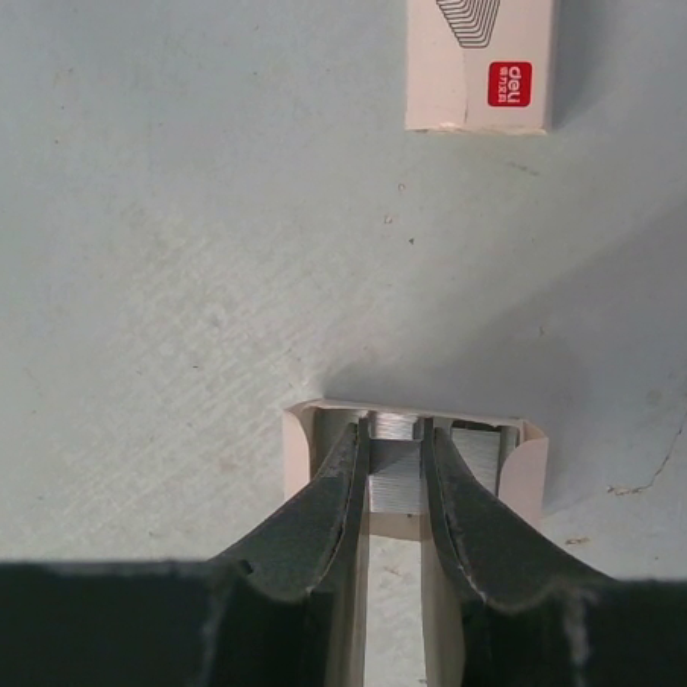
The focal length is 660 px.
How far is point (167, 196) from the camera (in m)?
0.172
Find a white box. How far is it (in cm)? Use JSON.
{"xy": [481, 41], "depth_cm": 12.9}
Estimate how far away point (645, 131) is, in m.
0.143
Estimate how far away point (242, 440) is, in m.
0.183
